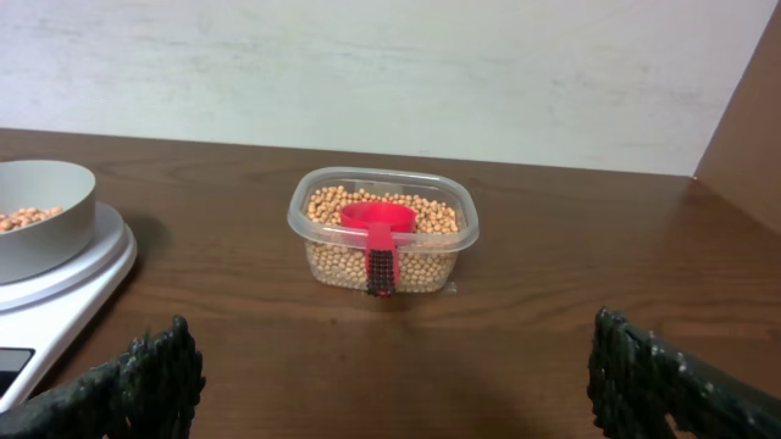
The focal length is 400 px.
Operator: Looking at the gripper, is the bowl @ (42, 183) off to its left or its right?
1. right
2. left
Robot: 2
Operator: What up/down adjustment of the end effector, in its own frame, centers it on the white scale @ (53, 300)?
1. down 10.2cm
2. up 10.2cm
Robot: 1
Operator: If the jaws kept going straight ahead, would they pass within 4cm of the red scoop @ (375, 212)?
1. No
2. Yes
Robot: 1
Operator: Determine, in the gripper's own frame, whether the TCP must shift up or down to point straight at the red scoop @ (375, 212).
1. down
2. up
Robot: 1
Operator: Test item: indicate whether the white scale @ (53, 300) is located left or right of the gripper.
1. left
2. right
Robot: 1
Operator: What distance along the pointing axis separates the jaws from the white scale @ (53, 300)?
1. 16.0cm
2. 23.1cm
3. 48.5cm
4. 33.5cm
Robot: 1
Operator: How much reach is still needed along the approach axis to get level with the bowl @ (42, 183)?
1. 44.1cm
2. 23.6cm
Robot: 2
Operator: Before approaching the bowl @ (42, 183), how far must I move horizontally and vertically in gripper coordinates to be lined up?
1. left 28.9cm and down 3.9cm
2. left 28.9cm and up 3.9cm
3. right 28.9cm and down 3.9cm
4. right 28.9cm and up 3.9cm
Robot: 1
